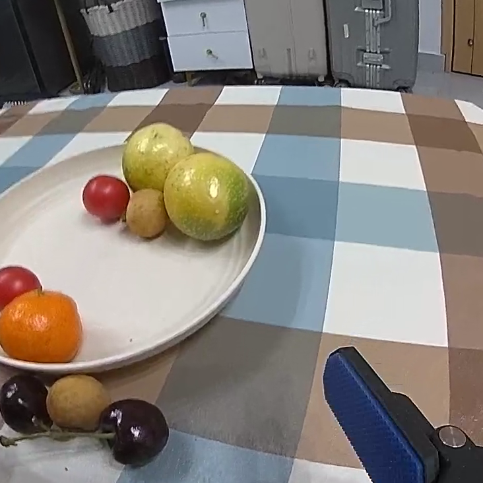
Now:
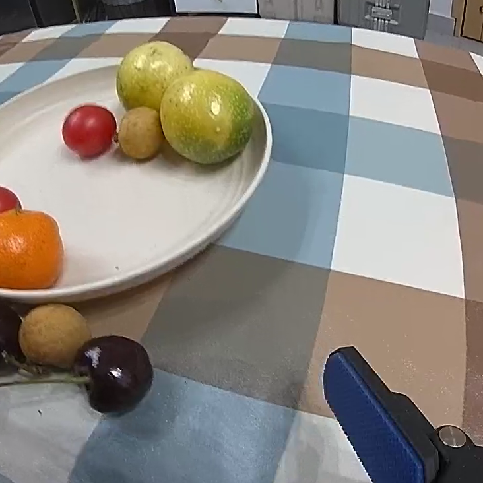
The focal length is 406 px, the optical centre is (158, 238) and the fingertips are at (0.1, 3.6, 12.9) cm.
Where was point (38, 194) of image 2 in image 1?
[55, 274]
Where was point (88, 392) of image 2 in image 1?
[110, 447]
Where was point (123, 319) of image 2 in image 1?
[138, 385]
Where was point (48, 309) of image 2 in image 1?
[71, 379]
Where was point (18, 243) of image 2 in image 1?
[43, 322]
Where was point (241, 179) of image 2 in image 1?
[239, 253]
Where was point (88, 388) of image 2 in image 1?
[111, 443]
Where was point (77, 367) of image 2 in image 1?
[101, 426]
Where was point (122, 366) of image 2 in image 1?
[141, 424]
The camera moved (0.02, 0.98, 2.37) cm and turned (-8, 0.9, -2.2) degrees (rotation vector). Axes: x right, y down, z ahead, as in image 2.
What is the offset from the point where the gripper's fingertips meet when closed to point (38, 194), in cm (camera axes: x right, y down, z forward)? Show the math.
In image 1: (55, 274)
Lens distortion: too large to triangulate
Depth by eye ≈ 24.8 cm
Right of the camera ≈ -7.6 cm
Down from the camera ≈ -2.8 cm
From the fingertips = (right, down, depth) - fingertips = (-7.6, -2.8, 24.8) - (0.1, 3.6, 12.9) = (-7.7, -6.4, 11.9) cm
Between the fingers? no
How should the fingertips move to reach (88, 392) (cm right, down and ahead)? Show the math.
In image 1: (110, 447)
Lens distortion: too large to triangulate
Depth by eye ≈ 14.3 cm
Right of the camera ≈ -2.6 cm
Down from the camera ≈ 5.8 cm
From the fingertips = (right, down, depth) - fingertips = (-2.6, 5.8, 14.3) - (0.1, 3.6, 12.9) = (-2.7, 2.2, 1.4) cm
Between the fingers? no
